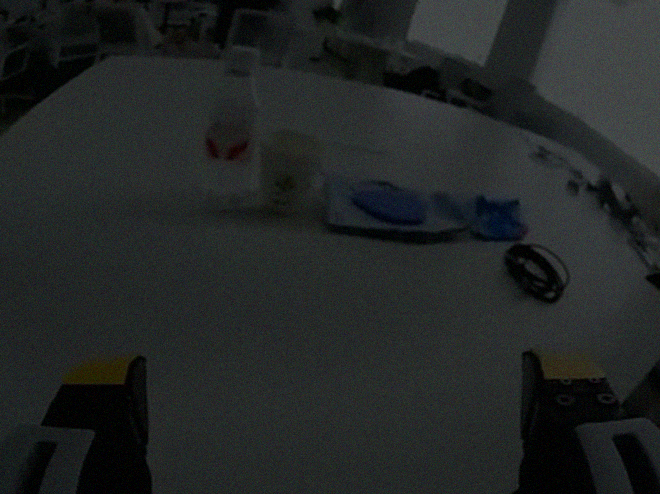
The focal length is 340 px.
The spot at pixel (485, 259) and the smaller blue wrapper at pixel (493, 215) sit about 12cm from each other.
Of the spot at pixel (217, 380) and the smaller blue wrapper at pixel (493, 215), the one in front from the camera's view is the spot at pixel (217, 380).
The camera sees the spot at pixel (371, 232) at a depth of 40cm.
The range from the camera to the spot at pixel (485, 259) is 43cm.
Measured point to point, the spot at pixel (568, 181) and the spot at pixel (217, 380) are 115cm apart.
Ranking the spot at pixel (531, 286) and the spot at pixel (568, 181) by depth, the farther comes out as the spot at pixel (568, 181).
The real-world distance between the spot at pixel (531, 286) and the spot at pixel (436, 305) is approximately 17cm.
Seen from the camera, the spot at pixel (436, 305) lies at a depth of 33cm.
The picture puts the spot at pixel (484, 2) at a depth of 257cm.
